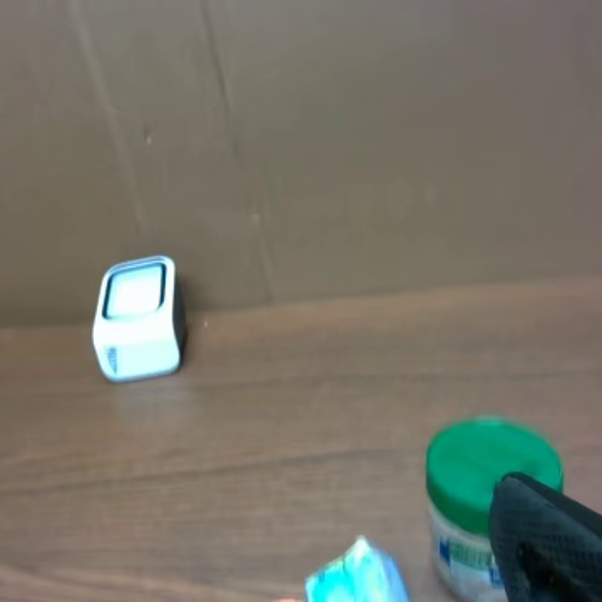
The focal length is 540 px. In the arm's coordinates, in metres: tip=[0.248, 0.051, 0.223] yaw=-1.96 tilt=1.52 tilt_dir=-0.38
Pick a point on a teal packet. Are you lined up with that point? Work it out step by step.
Teal packet: pixel (358, 577)
Where the gripper would land if it went straight down: below the picture
Offset right in the picture: about 0.022 m
Offset up in the picture: about 0.115 m
Picture right, in the arm's axes = (cos(yaw), sin(yaw)) = (cos(-1.96), sin(-1.96)) = (-0.379, -0.925)
Picture up, in the arm's axes = (-sin(yaw), cos(yaw)) = (0.925, -0.379)
Move = offset right * picture right + offset up * picture up = 0.022 * (-0.379, -0.925) + 0.115 * (0.925, -0.379) = (0.098, -0.064) m
Target = tip + move = (0.248, 0.051) + (0.098, -0.064) = (0.346, -0.013) m
Distance to move = sqrt(0.098^2 + (-0.064)^2) = 0.117 m
Lined up (within 0.02 m)? 0.117 >= 0.02, so no
